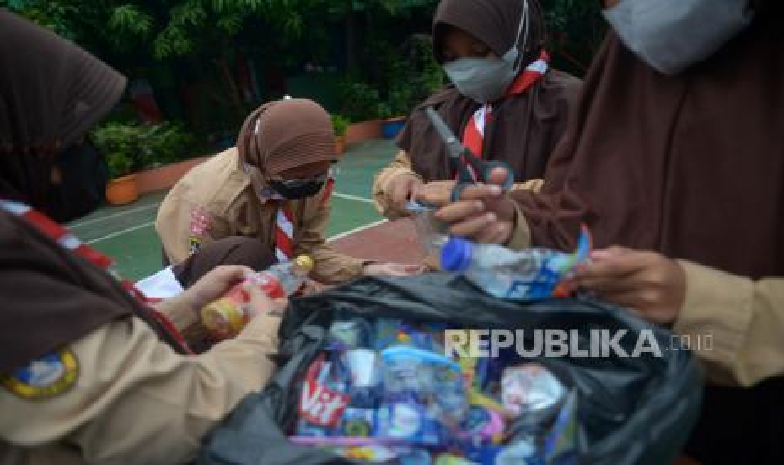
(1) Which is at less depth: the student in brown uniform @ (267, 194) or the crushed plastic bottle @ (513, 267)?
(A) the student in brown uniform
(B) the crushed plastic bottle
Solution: B
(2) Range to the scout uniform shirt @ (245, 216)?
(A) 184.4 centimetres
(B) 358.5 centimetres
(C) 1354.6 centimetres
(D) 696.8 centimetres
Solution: A
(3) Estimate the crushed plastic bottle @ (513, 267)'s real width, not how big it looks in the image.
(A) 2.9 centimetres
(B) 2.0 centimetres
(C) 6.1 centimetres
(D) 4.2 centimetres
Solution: C
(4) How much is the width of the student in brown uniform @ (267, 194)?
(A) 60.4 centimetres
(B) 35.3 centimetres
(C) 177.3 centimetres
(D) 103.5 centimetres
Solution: B
